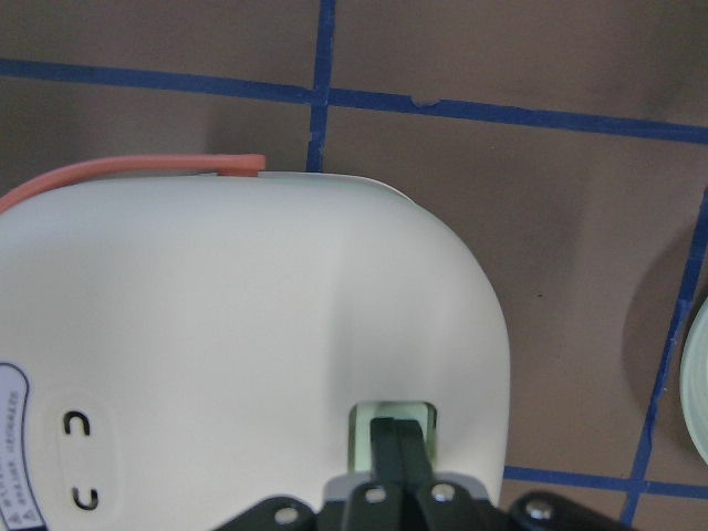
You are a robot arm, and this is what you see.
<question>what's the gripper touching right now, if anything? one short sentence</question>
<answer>It appears to be touching the pale green button on the white appliance.</answer>
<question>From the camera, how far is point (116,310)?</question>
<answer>146 millimetres</answer>
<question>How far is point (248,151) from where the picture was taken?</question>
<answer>319 millimetres</answer>
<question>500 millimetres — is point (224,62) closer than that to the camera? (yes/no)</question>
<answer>Yes</answer>
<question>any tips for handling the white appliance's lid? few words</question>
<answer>Open gently, don't force it</answer>
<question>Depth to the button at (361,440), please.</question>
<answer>153 millimetres</answer>
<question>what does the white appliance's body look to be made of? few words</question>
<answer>Smooth, glossy plastic</answer>
